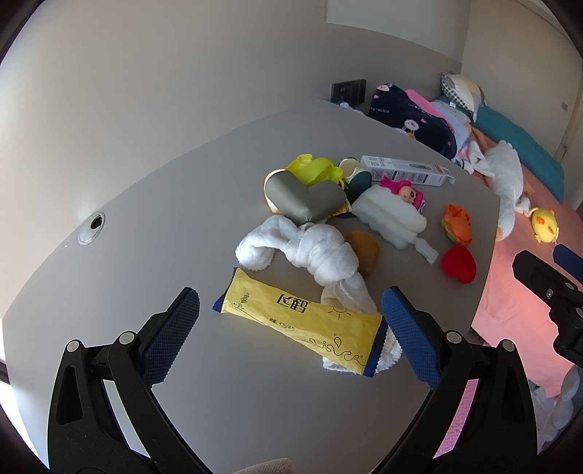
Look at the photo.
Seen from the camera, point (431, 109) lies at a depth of 55cm.
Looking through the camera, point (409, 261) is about 23cm away.
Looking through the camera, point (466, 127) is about 104cm away.
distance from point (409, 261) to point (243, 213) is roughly 20cm
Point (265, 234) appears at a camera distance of 19cm.
